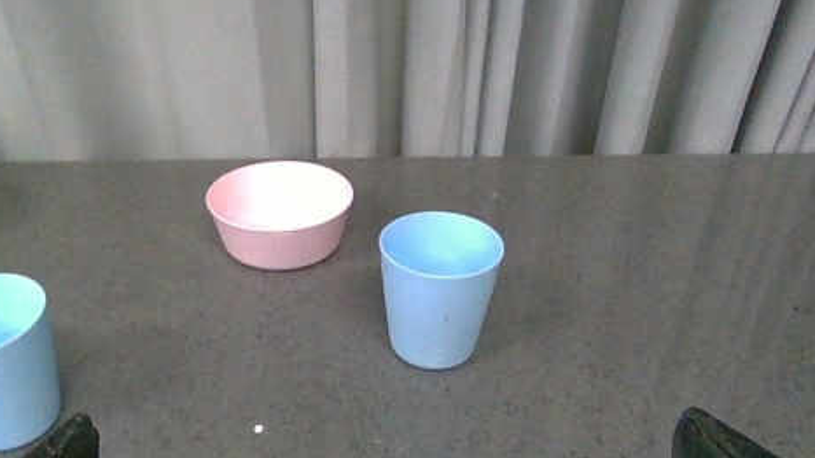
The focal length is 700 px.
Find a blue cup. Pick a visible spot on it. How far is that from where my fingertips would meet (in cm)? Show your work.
Where the fingertips would meet: at (380, 430), depth ~ 10.0 cm
Blue cup: at (439, 257), depth ~ 47.7 cm
Forward = object depth - fingertip depth = 47.7 - 10.0 = 37.7 cm
Right of the fingertips ~ 7.0 cm
Down from the fingertips ~ -3.4 cm
Straight-line distance = sqrt(forward**2 + right**2 + down**2) = sqrt(37.7**2 + 7.0**2 + (-3.4)**2) = 38.5 cm
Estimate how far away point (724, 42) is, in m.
0.668
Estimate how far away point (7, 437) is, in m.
0.396
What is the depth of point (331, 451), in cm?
40.0
